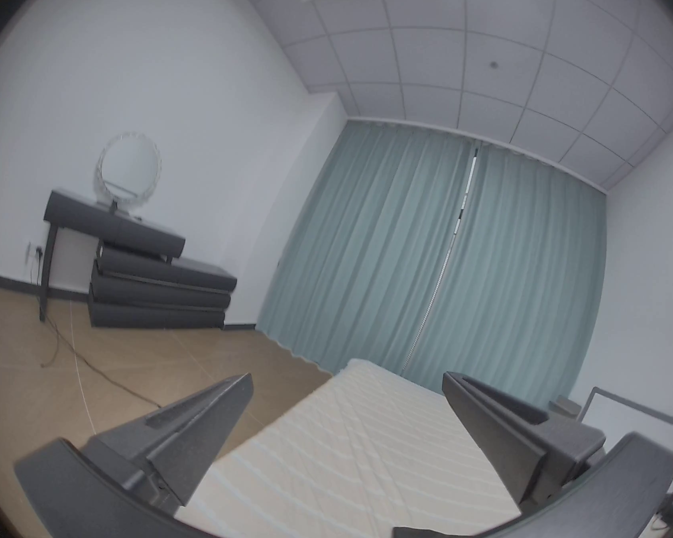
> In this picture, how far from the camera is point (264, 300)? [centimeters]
about 233.0 centimeters
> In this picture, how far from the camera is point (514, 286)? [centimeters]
about 142.8 centimeters
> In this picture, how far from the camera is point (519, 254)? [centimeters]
about 145.0 centimeters
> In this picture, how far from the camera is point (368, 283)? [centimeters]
about 192.6 centimeters
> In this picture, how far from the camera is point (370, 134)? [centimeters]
about 224.5 centimeters
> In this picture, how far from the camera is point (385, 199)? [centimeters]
about 201.6 centimeters
